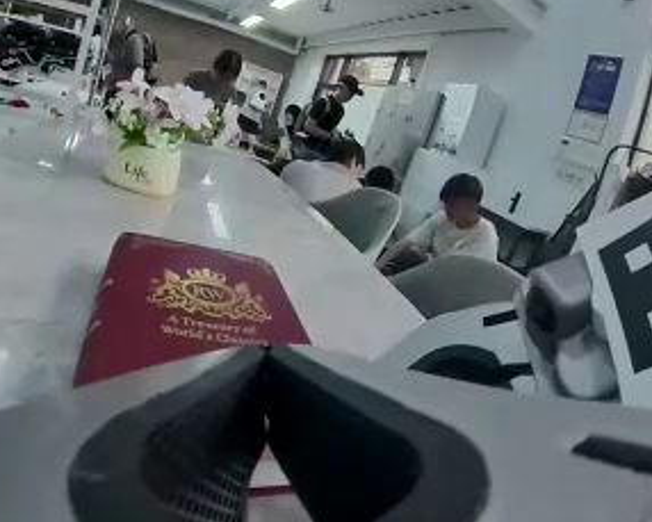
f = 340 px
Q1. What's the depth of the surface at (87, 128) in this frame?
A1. 27.3 inches

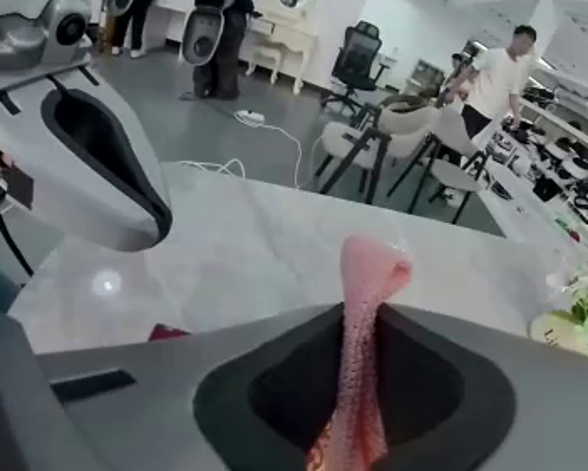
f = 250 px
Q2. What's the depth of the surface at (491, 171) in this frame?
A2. 88.8 inches

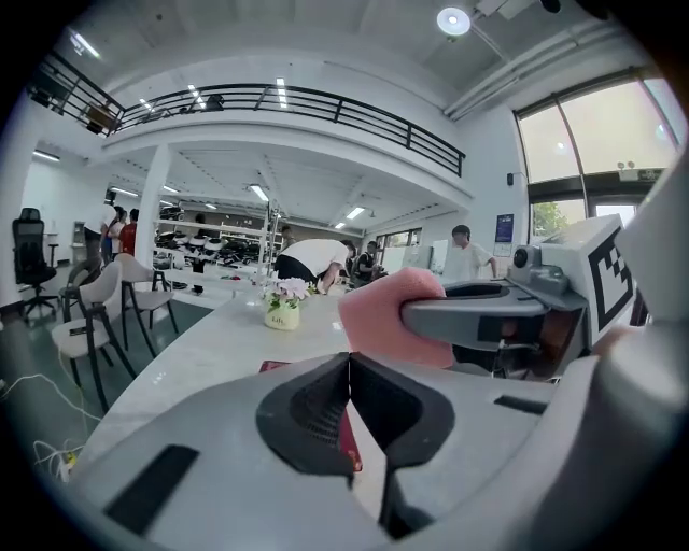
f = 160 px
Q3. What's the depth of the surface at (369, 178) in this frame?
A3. 108.5 inches

